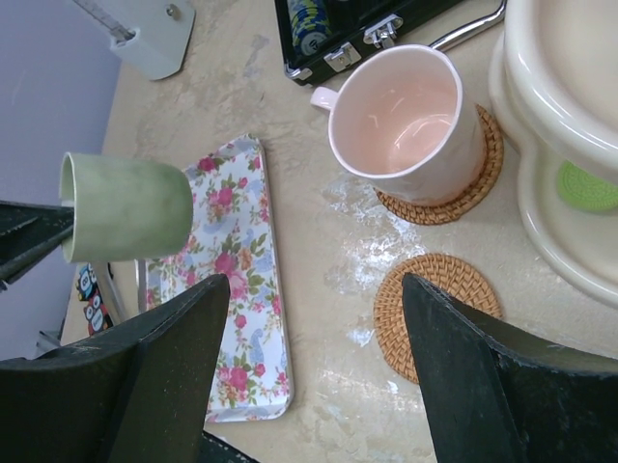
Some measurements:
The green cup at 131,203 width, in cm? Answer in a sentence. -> Edge to edge, the green cup at 131,203 spans 9 cm.
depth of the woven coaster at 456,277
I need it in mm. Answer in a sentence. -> The woven coaster at 456,277 sits 282 mm from the camera.
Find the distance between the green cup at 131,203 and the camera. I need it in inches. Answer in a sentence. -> Seen from the camera, the green cup at 131,203 lies at a depth of 11 in.
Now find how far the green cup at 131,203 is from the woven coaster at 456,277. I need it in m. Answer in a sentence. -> From the woven coaster at 456,277 to the green cup at 131,203 it is 0.25 m.
